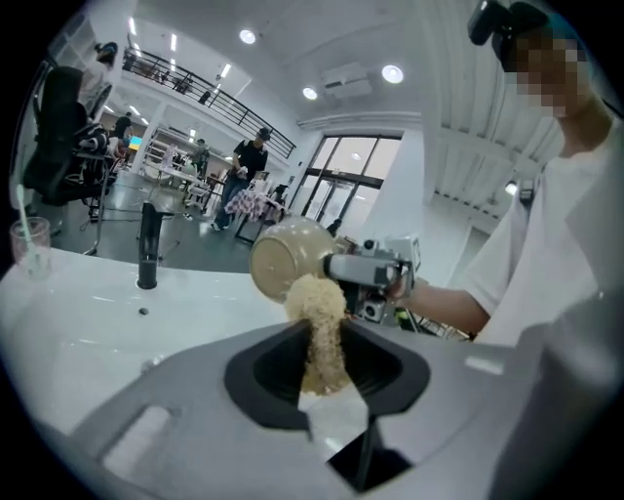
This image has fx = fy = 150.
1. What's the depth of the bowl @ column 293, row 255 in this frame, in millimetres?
138 millimetres.
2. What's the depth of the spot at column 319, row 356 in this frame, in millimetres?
98 millimetres.
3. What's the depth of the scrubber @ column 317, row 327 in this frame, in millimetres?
103 millimetres.
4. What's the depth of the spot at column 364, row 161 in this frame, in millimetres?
4313 millimetres.
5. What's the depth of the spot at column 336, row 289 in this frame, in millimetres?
117 millimetres.
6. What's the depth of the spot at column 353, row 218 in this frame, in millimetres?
4340 millimetres.
